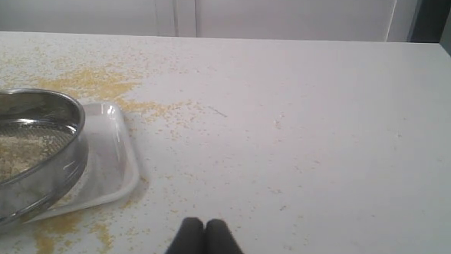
Operator: Which half, top or bottom, does the sieve occupy after the frame is given a three-quarter turn anticlockwise?
Robot: top
Operator: With the picture turned half a revolution, where would the sieve lie relative to the gripper, left or right?
Robot: right
